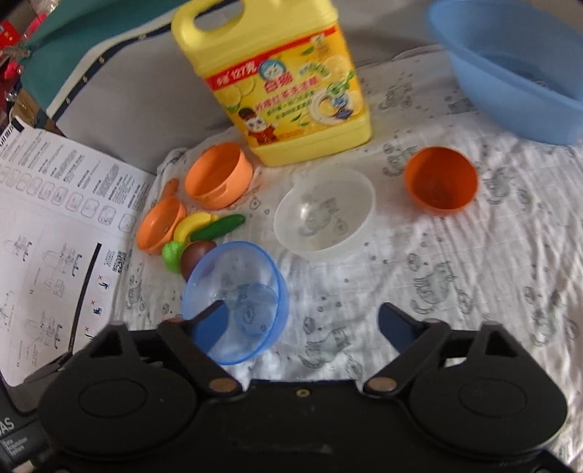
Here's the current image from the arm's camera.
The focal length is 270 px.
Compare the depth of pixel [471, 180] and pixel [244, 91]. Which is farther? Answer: pixel [244, 91]
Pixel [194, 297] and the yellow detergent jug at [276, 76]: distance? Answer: 21.9 centimetres
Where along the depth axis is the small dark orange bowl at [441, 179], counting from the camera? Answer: 22.3 centimetres
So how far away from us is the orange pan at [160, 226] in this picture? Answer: 37.0 centimetres
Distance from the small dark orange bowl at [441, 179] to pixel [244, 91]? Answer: 20.6 centimetres
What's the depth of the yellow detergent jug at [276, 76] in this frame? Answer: 21.8 centimetres
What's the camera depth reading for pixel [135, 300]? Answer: 32.7 centimetres
